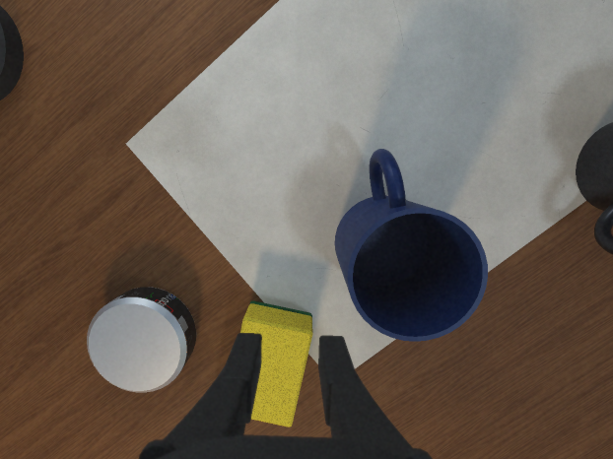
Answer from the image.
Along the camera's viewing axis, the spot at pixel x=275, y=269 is 32 centimetres out.
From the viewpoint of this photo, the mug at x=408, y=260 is 31 centimetres away.
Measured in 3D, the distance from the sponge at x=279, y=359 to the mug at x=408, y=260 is 13 centimetres.
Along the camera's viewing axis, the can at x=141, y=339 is 29 centimetres out.
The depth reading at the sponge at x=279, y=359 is 29 centimetres.
